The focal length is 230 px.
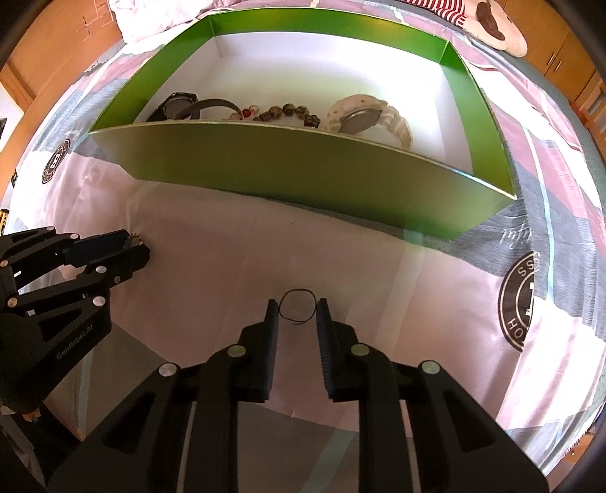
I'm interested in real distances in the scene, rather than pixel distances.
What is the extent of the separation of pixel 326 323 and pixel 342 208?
3.03 inches

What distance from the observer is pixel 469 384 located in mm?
115

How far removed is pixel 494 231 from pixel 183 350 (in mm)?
254

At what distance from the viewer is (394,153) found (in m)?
0.085

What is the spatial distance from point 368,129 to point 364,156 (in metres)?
0.107

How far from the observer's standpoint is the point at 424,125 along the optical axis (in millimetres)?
177

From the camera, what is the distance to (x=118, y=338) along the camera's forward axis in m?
0.130

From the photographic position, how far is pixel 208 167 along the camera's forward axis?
5.13 inches

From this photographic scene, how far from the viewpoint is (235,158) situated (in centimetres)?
11.6

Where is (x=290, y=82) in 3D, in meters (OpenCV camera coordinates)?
(-0.009, -0.169, 0.195)

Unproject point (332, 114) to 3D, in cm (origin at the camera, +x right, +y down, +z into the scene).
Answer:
(2.3, -9.1, 14.0)

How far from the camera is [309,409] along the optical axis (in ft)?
0.391

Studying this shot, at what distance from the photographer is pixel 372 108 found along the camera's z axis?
136mm

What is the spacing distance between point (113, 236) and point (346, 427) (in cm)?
20.8

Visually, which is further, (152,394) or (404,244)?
(404,244)

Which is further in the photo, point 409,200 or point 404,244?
point 404,244

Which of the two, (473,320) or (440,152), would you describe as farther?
(440,152)

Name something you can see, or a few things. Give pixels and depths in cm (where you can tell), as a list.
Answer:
- plush toy [492,27]
- white watch [367,120]: 15.1 cm
